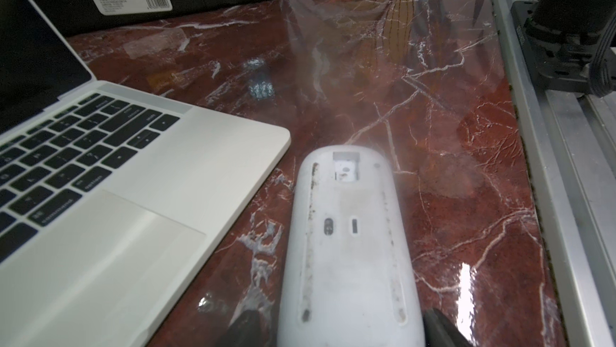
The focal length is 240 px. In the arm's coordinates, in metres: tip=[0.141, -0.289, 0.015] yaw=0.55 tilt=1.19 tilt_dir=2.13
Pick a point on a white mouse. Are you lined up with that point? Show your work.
White mouse: at (350, 339)
Spot straight below the gripper: (340, 317)
Gap right in the picture ~ 0.004 m
Gap up in the picture ~ -0.011 m
Picture right, in the arm's axes = (cos(yaw), sin(yaw)) = (cos(0.55), sin(0.55)) = (0.853, 0.523)
Picture up, in the arm's axes = (-sin(yaw), cos(yaw)) = (-0.523, 0.853)
Move = gap right * picture right + gap up * picture up = 0.004 * (0.853, 0.523) + (-0.011) * (-0.523, 0.853) = (0.009, -0.007) m
New position = tip + move = (0.141, -0.289) + (0.009, -0.007) = (0.150, -0.296) m
Distance to move = sqrt(0.009**2 + (-0.007)**2) = 0.011 m
Lined up (within 0.02 m)? 0.011 < 0.02, so yes
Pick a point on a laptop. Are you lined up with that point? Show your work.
Laptop: at (133, 173)
Spot straight below the gripper: (340, 317)
Gap right in the picture ~ -0.131 m
Gap up in the picture ~ 0.079 m
Picture right, in the arm's axes = (cos(yaw), sin(yaw)) = (cos(0.55), sin(0.55)) = (0.853, 0.523)
Picture up, in the arm's axes = (-sin(yaw), cos(yaw)) = (-0.523, 0.853)
Move = gap right * picture right + gap up * picture up = -0.131 * (0.853, 0.523) + 0.079 * (-0.523, 0.853) = (-0.153, -0.001) m
New position = tip + move = (0.141, -0.289) + (-0.153, -0.001) = (-0.012, -0.290) m
Distance to move = sqrt((-0.153)**2 + (-0.001)**2) = 0.153 m
Lined up (within 0.02 m)? 0.153 >= 0.02, so no
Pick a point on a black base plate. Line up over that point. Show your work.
Black base plate: at (553, 74)
Spot straight below the gripper: (340, 317)
Gap right in the picture ~ 0.185 m
Gap up in the picture ~ 0.173 m
Picture right, in the arm's axes = (cos(yaw), sin(yaw)) = (cos(0.55), sin(0.55)) = (0.853, 0.523)
Picture up, in the arm's axes = (-sin(yaw), cos(yaw)) = (-0.523, 0.853)
Move = gap right * picture right + gap up * picture up = 0.185 * (0.853, 0.523) + 0.173 * (-0.523, 0.853) = (0.067, 0.244) m
New position = tip + move = (0.141, -0.289) + (0.067, 0.244) = (0.208, -0.045) m
Distance to move = sqrt(0.067**2 + 0.244**2) = 0.253 m
Already lined up (within 0.02 m)? 0.253 >= 0.02, so no
